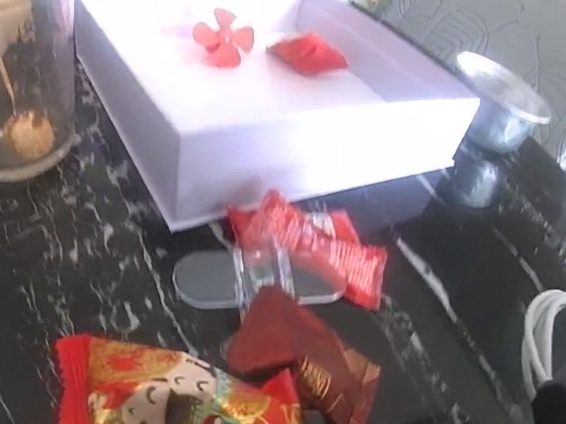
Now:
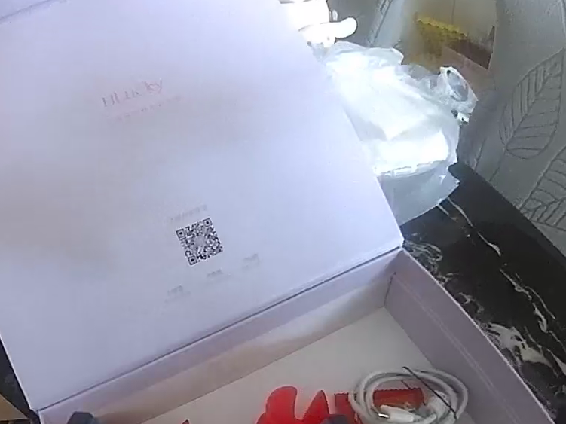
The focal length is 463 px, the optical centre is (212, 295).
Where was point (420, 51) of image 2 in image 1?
hidden
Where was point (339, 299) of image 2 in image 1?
[267, 0]
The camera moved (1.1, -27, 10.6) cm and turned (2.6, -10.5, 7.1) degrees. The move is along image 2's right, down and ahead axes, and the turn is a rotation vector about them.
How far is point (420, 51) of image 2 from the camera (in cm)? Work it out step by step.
Same point in image 1: hidden, so can't triangulate
Depth by eye ≈ 187.6 cm
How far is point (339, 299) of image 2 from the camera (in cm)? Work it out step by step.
Same point in image 1: (267, 0)
Lens distortion: too large to triangulate
Depth by eye ≈ 26.1 cm
